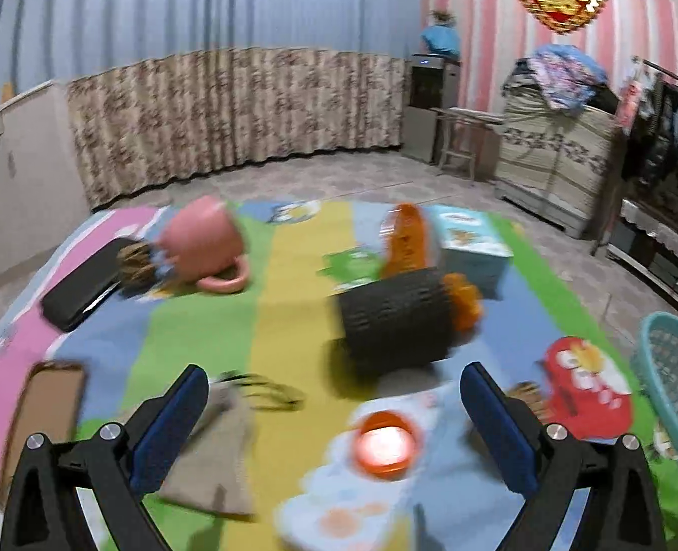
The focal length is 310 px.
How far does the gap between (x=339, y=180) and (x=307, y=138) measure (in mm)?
693

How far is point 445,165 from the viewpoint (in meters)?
2.498

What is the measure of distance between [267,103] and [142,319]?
2296 millimetres

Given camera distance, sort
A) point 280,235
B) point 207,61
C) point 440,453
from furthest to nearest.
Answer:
point 207,61
point 280,235
point 440,453

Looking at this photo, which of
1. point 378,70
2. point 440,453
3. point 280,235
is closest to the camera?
point 440,453

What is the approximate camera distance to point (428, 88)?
2311mm

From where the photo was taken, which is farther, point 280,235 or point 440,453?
point 280,235

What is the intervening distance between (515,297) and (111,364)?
1.262 feet

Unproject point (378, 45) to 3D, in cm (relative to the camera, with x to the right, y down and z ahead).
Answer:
(36.7, -205.4, 219.6)

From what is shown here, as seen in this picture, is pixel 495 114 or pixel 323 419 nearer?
pixel 323 419

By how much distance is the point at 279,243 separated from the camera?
0.350 meters

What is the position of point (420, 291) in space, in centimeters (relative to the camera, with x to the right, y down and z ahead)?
(5.0, 0.9, 18.4)

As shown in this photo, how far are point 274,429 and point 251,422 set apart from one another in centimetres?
1.7

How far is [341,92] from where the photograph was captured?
2.319 metres

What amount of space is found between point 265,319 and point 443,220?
8.41 inches

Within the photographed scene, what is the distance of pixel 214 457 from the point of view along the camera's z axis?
14.1cm

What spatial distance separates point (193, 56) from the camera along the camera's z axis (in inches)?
59.98

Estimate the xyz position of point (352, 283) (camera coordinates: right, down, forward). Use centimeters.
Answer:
(1.3, 0.7, 29.5)

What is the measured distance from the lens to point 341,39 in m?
2.023

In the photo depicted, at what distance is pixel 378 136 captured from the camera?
107.34 inches

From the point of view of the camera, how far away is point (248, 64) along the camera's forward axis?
5.882 ft

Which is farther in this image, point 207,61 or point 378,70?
point 378,70

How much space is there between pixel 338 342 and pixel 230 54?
89.24 inches
